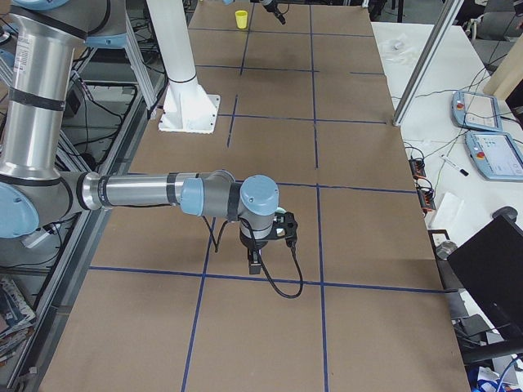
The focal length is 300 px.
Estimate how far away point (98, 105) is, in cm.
256.5
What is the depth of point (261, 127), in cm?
143.2
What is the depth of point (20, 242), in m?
1.877
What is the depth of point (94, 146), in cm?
234.1
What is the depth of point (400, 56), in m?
1.925
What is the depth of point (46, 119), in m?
0.572
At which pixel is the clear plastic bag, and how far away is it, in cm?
(399, 51), 194.9 cm
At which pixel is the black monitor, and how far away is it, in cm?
(491, 263), 82.1 cm
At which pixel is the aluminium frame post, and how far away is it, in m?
(449, 15), 1.017 m
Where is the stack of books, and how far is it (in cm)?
(17, 317), 152.3 cm
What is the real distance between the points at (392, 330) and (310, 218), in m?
0.447
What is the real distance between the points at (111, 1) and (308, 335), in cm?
99.1
